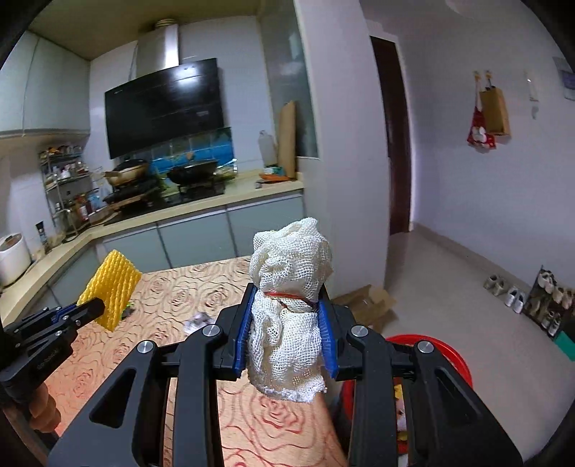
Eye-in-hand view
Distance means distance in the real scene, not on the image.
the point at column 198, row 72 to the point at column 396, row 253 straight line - 209.0 cm
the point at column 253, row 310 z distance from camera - 9.2 cm
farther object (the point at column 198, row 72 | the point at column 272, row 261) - the point at column 198, row 72
